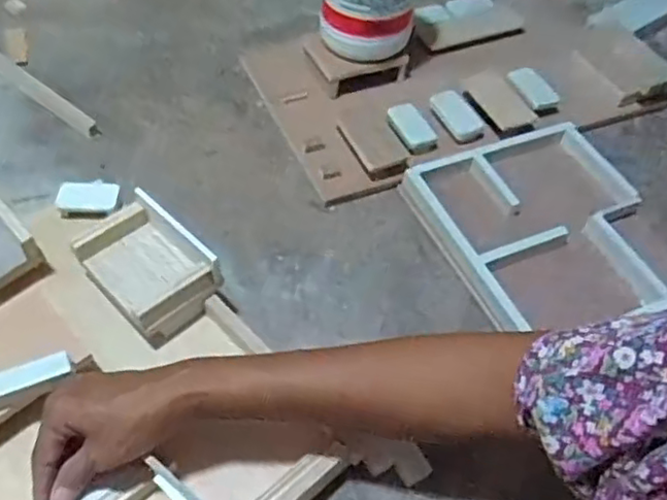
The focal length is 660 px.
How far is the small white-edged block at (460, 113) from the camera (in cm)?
67.3
